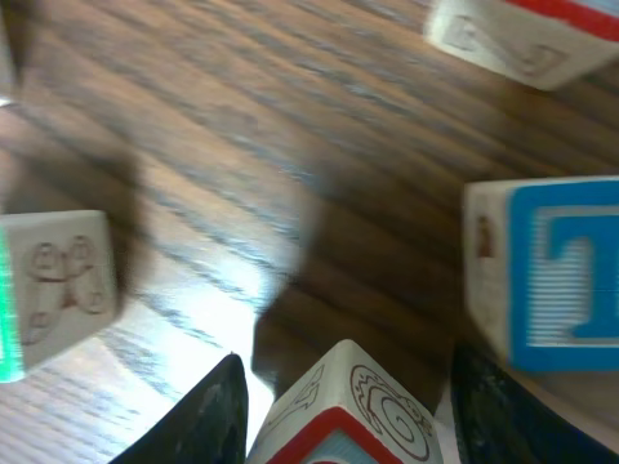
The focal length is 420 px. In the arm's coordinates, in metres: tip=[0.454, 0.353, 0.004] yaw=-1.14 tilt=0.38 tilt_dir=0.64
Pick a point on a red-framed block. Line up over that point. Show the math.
Red-framed block: at (341, 415)
Going straight down, the gripper lands at: (335, 383)
Offset right in the image ≈ 0.003 m
Offset up in the image ≈ 0.005 m, ignoring height (the point only appears below the landing spot because of the viewpoint)
Image right, in the arm's axes = (cos(yaw), sin(yaw)) = (cos(-1.14), sin(-1.14)) = (0.418, -0.909)
Image up, in the arm's axes = (-sin(yaw), cos(yaw)) = (0.909, 0.418)
Move = offset right × image right + offset up × image up = 0.003 × (0.418, -0.909) + 0.005 × (0.909, 0.418) = (0.006, -0.001) m
Target = tip + move = (0.454, 0.353) + (0.006, -0.001) = (0.460, 0.352) m
Length of the move = √(0.006² + (-0.001)²) = 0.006 m
Lined up already (within 0.02 m)? 0.006 < 0.02, so yes
